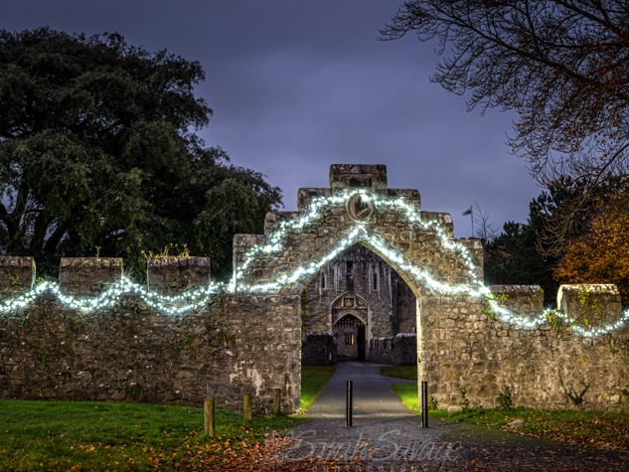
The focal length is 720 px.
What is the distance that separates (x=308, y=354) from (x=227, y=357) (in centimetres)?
2224

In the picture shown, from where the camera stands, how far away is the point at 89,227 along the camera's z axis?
21299mm

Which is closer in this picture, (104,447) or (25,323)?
(104,447)

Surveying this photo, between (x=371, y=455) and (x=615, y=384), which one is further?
(x=615, y=384)

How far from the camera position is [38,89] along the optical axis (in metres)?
22.5

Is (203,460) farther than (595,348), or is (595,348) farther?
(595,348)

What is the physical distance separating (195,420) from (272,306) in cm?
328

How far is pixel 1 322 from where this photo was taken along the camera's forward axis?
47.0ft

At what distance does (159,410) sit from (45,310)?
332 centimetres

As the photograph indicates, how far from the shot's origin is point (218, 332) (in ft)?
47.4

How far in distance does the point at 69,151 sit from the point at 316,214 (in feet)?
31.5

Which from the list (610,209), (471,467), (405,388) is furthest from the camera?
(405,388)

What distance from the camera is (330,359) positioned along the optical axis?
36606 millimetres

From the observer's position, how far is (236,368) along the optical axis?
14368 mm

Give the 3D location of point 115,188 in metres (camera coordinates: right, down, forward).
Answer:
(-5.79, -1.39, 21.56)

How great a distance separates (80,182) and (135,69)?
701 cm

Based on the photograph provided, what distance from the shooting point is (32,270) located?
1456 centimetres

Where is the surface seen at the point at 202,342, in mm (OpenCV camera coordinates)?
(-2207, 2101, 14430)

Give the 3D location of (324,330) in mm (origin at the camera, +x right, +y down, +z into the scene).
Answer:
(665, 6133, 46920)

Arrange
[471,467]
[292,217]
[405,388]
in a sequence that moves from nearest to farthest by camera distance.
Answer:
[471,467]
[292,217]
[405,388]

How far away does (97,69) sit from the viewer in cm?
2383

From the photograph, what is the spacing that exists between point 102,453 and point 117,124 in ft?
58.3

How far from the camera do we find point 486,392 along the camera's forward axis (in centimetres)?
1457
